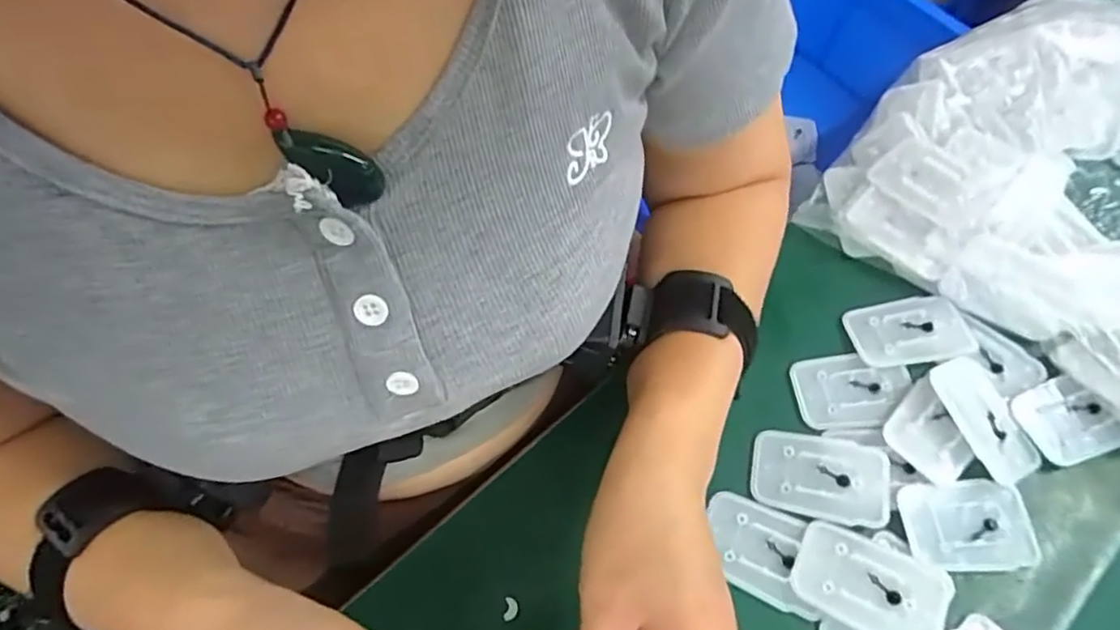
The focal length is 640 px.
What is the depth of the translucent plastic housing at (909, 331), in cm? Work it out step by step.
Endpoints: (852, 343), (965, 320)
Physical size ≈ 6.9 cm
Size in pixels = √((965 - 852)² + (343 - 320)²) = 115 px
Distance from the camera = focal length · physical size / size in pixels = 640 · 6.9 / 115 = 38.4 cm
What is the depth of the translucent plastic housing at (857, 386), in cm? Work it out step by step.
Endpoints: (792, 390), (911, 382)
Physical size ≈ 7.0 cm
Size in pixels = √((911 - 792)² + (390 - 382)²) = 119 px
Distance from the camera = focal length · physical size / size in pixels = 640 · 7.0 / 119 = 37.6 cm
